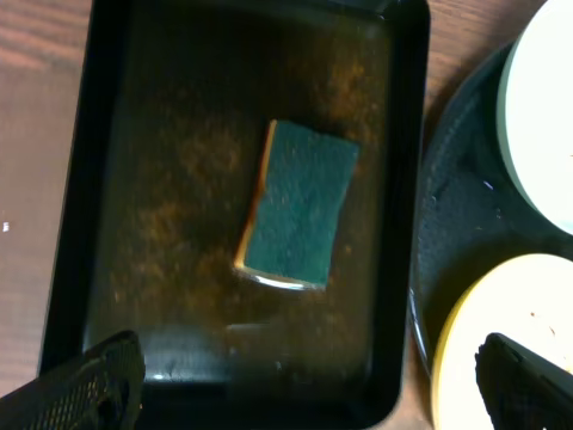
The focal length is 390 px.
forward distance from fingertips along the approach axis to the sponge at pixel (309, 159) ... 0.14 meters.
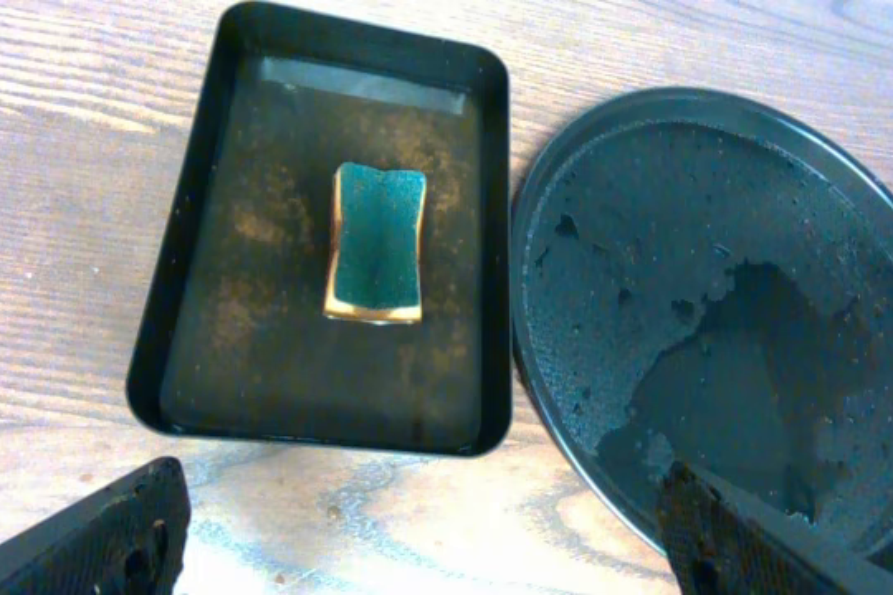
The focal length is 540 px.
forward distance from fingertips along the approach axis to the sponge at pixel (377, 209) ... 0.23 meters.
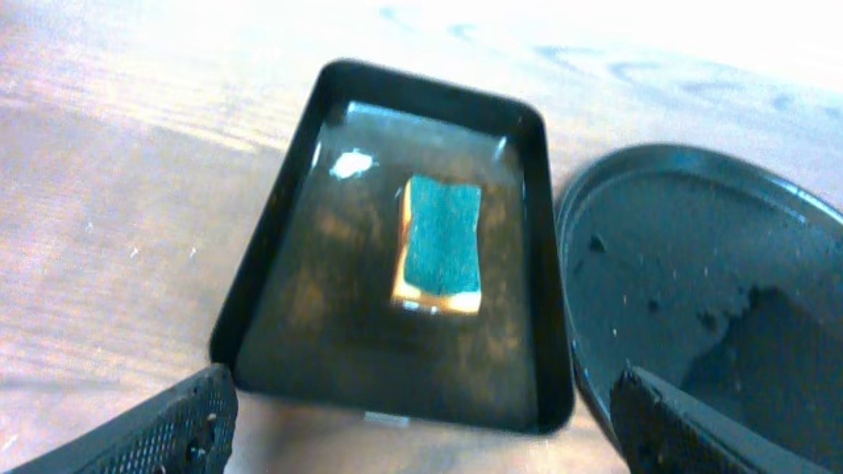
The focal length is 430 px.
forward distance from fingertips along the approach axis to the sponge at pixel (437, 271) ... 0.15 meters.
